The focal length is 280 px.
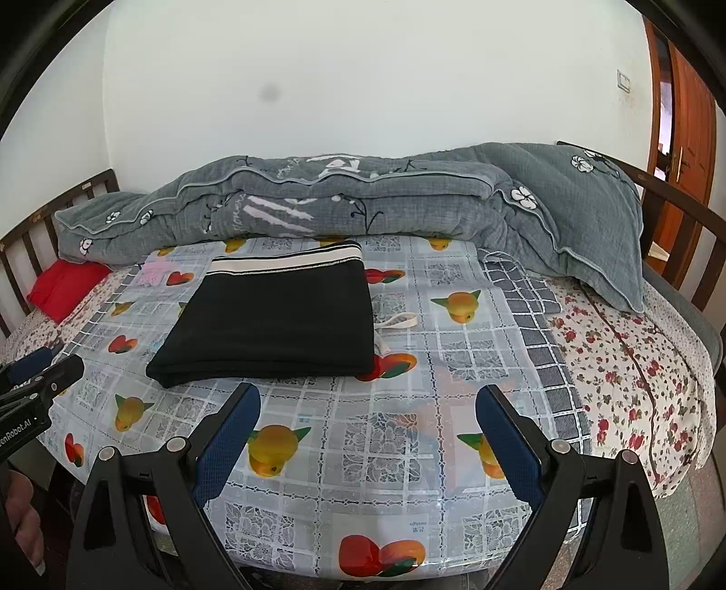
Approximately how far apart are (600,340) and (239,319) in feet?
1.94

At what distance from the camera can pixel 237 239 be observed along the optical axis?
0.63m

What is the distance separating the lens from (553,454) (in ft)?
0.20

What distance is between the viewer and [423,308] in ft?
1.43

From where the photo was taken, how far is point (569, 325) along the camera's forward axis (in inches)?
15.46

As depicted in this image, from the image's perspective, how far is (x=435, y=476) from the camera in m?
0.24

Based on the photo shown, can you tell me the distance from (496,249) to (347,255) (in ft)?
1.07

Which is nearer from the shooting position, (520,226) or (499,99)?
(520,226)

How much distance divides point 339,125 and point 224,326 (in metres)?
0.67

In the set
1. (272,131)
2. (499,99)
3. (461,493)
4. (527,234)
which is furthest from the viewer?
(272,131)

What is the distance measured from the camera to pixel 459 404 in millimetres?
291

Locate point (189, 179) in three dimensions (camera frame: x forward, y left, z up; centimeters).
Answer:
(61.3, 50.4, 36.5)

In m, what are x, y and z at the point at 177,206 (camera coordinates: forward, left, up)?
(0.631, 0.551, 0.297)

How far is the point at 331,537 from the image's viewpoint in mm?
193

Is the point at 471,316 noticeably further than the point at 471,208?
No

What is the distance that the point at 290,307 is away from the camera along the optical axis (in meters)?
0.40

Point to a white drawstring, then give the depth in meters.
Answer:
(394, 325), 0.415 meters

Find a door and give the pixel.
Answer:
(689, 113)

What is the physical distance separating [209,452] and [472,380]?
0.31 m
